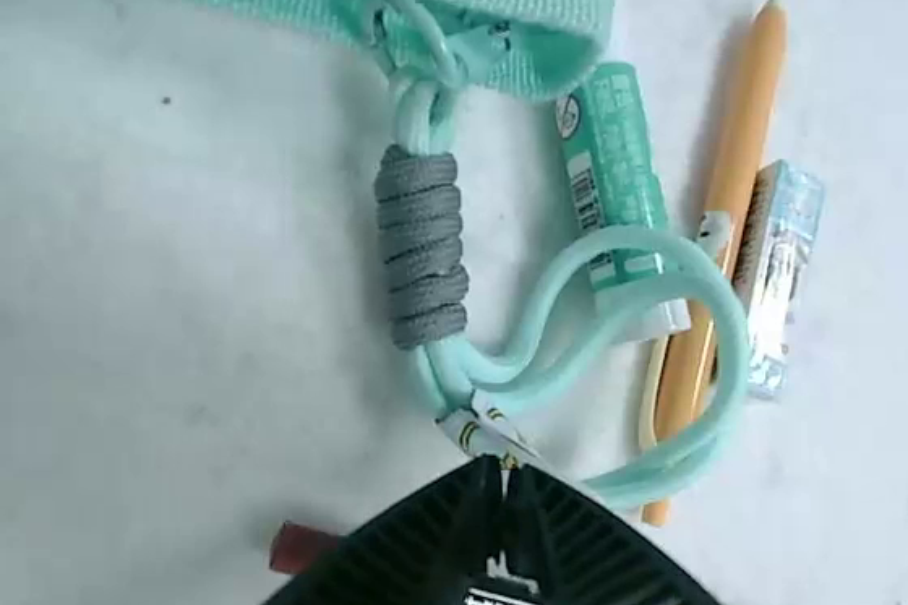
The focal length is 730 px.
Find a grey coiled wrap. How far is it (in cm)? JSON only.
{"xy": [424, 244], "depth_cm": 12.7}
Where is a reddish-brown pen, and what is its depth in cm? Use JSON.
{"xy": [299, 545], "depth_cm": 12.8}
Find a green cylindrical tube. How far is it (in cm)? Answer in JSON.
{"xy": [615, 174], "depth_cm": 14.9}
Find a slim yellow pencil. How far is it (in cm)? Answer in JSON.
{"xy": [728, 221], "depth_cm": 17.3}
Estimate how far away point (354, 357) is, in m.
0.141
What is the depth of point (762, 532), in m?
0.184
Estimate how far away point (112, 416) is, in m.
0.121
